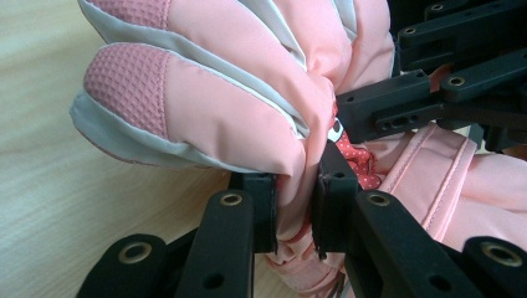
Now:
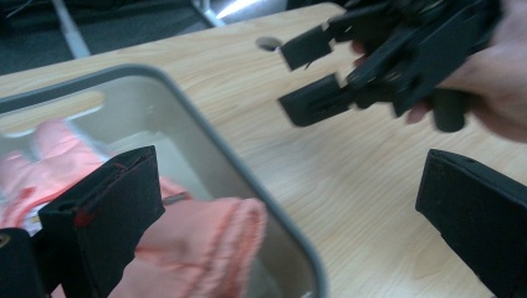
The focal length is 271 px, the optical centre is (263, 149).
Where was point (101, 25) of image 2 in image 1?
out of view
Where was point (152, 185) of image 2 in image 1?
on the gripper
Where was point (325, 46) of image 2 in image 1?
moved
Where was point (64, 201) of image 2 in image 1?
on the gripper
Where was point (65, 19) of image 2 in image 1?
out of view
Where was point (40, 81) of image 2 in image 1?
out of view
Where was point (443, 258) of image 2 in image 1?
out of view
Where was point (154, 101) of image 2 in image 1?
out of view
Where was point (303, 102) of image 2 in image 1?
moved
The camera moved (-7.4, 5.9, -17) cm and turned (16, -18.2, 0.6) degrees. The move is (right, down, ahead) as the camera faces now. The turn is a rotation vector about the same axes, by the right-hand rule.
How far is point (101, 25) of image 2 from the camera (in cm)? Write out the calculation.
Match in image 1: out of view, so can't triangulate
Depth ≈ 143.1 cm
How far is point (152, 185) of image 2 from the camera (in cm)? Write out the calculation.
Match in image 1: it moves with the camera, so can't triangulate
Depth ≈ 8.3 cm
